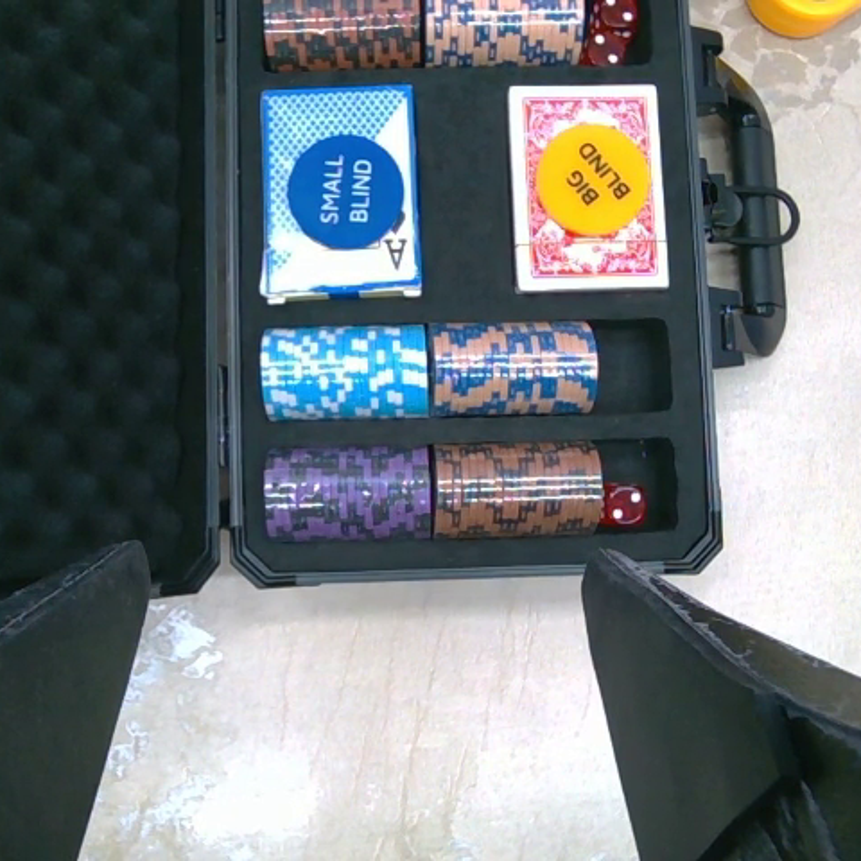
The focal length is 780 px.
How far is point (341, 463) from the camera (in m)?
0.317
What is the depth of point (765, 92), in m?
0.401
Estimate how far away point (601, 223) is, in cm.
32.8
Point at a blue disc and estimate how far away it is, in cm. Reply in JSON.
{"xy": [347, 178], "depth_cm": 32.4}
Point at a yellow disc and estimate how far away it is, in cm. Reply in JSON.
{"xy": [591, 171], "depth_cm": 32.9}
